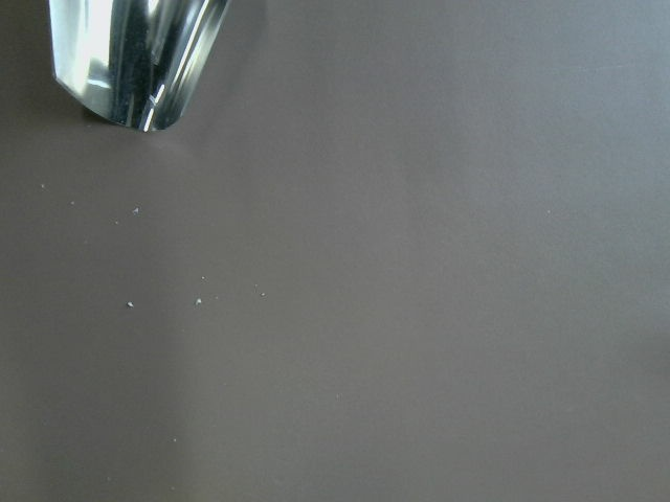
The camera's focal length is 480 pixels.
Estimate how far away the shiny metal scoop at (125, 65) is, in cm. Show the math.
True span ~ 7.6 cm
Edge pixels: (54, 65), (203, 65)
Span in the image = 203 - 54 = 149 px
Distance from the camera = focal length * true span / span in the image = 480 * 7.6 / 149 = 24.5 cm
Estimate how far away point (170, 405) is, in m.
0.296
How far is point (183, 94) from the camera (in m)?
0.257
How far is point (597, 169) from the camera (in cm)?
30.8
